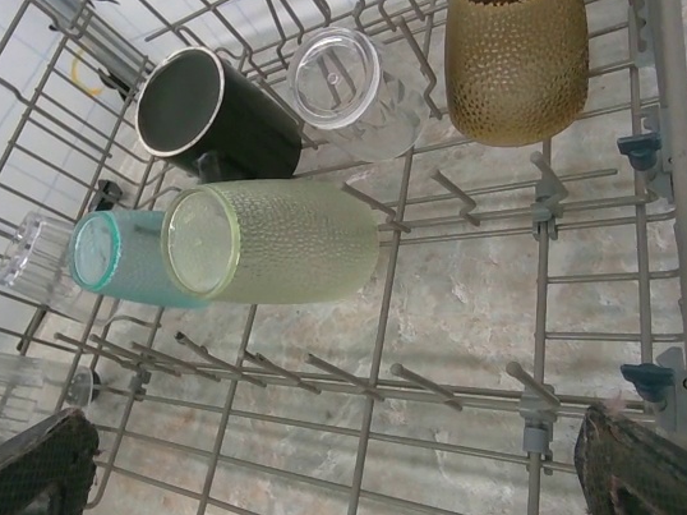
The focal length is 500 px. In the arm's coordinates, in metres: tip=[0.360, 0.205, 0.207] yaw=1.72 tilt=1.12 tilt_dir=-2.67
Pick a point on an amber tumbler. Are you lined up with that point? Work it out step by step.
Amber tumbler: pixel (516, 41)
Spot straight below the gripper: (566, 512)
Offset right in the picture ≈ 0.049 m (as if seen from straight overhead; perspective puts the point's pixel left of the landing spot)
Offset up in the picture ≈ 0.175 m
Picture right, in the arm's axes = (cos(yaw), sin(yaw)) = (cos(1.72), sin(1.72)) = (-0.149, 0.989)
Picture up, in the arm's axes = (-sin(yaw), cos(yaw)) = (-0.989, -0.149)
Move = offset right × picture right + offset up × picture up = 0.049 × (-0.149, 0.989) + 0.175 × (-0.989, -0.149) = (-0.180, 0.022) m
Goal = tip + move = (0.360, 0.205) + (-0.180, 0.022) = (0.180, 0.227) m
Distance to move = √((-0.180)² + 0.022²) = 0.181 m
Lined up (within 0.02 m)? 0.181 ≥ 0.02, so no
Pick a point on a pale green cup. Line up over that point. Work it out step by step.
Pale green cup: pixel (280, 242)
Spot straight below the gripper: (566, 512)
Offset right in the picture ≈ -0.083 m
Offset up in the picture ≈ 0.120 m
Picture right, in the arm's axes = (cos(yaw), sin(yaw)) = (cos(1.72), sin(1.72)) = (-0.149, 0.989)
Picture up, in the arm's axes = (-sin(yaw), cos(yaw)) = (-0.989, -0.149)
Move = offset right × picture right + offset up × picture up = -0.083 × (-0.149, 0.989) + 0.120 × (-0.989, -0.149) = (-0.106, -0.100) m
Goal = tip + move = (0.360, 0.205) + (-0.106, -0.100) = (0.254, 0.105) m
Distance to move = √((-0.106)² + (-0.100)²) = 0.146 m
Lined up before moving (within 0.02 m)? 0.146 ≥ 0.02, so no
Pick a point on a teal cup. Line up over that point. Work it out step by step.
Teal cup: pixel (114, 258)
Spot straight below the gripper: (566, 512)
Offset right in the picture ≈ -0.212 m
Offset up in the picture ≈ 0.148 m
Picture right, in the arm's axes = (cos(yaw), sin(yaw)) = (cos(1.72), sin(1.72)) = (-0.149, 0.989)
Picture up, in the arm's axes = (-sin(yaw), cos(yaw)) = (-0.989, -0.149)
Move = offset right × picture right + offset up × picture up = -0.212 × (-0.149, 0.989) + 0.148 × (-0.989, -0.149) = (-0.115, -0.232) m
Goal = tip + move = (0.360, 0.205) + (-0.115, -0.232) = (0.245, -0.027) m
Distance to move = √((-0.115)² + (-0.232)²) = 0.259 m
Lined up before moving (within 0.02 m)? 0.259 ≥ 0.02, so no
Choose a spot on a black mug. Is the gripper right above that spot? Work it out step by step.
Black mug: pixel (222, 111)
Spot straight below the gripper: (566, 512)
Offset right in the picture ≈ -0.124 m
Offset up in the picture ≈ 0.225 m
Picture right, in the arm's axes = (cos(yaw), sin(yaw)) = (cos(1.72), sin(1.72)) = (-0.149, 0.989)
Picture up, in the arm's axes = (-sin(yaw), cos(yaw)) = (-0.989, -0.149)
Move = offset right × picture right + offset up × picture up = -0.124 × (-0.149, 0.989) + 0.225 × (-0.989, -0.149) = (-0.204, -0.156) m
Goal = tip + move = (0.360, 0.205) + (-0.204, -0.156) = (0.156, 0.049) m
Distance to move = √((-0.204)² + (-0.156)²) = 0.257 m
Lined up (within 0.02 m)? 0.257 ≥ 0.02, so no
